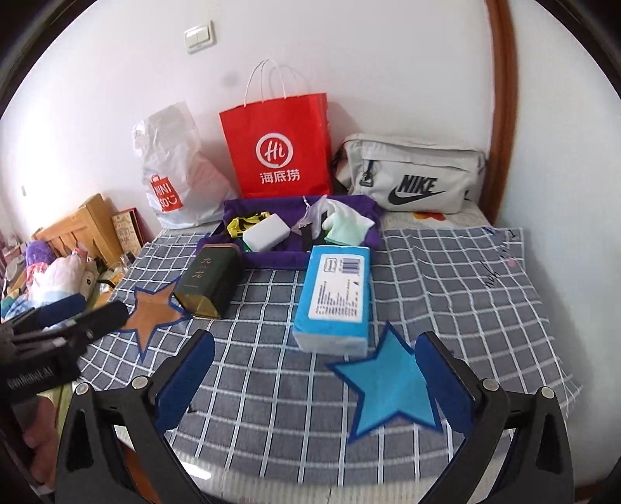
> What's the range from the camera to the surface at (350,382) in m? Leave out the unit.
0.266
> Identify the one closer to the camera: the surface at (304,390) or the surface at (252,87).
surface at (304,390)
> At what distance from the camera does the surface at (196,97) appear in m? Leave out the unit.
0.486
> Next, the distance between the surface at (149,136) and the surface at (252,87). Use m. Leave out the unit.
0.286
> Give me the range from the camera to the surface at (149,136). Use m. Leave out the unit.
0.375
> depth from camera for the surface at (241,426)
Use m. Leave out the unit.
0.234
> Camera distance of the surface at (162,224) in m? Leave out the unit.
0.585
